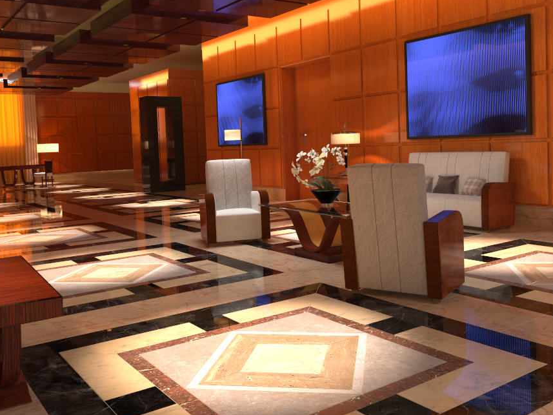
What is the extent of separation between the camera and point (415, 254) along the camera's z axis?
153 inches

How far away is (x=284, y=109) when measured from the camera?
1121cm

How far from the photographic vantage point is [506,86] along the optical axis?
698cm

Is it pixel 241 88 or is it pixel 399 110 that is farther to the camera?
pixel 241 88

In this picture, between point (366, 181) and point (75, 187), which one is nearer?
point (366, 181)

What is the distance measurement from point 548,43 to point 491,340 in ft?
15.6

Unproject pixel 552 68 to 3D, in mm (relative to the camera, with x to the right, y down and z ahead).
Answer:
(3234, -1628, 6515)

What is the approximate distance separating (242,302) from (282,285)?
20.9 inches

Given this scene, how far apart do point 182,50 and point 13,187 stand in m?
7.65

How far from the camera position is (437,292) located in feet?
12.7

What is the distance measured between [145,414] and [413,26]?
7.14 metres

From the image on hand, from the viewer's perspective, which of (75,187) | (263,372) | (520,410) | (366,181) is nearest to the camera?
(520,410)

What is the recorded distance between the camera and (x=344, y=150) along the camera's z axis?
8.78 metres

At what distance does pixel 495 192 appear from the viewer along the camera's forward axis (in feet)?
21.8

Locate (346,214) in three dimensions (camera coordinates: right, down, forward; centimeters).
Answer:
(61, 6, 499)

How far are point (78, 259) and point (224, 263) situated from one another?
1.67 metres

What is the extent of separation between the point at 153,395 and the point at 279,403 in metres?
0.59

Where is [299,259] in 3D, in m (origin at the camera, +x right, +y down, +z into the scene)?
(0.22, 0.51, 5.59)

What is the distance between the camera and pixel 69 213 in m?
10.6

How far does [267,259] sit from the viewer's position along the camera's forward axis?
5.66 meters

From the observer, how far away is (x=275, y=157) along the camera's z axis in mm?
11463

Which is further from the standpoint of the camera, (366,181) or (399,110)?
(399,110)

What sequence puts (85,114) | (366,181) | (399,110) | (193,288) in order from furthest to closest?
(85,114) > (399,110) > (193,288) > (366,181)
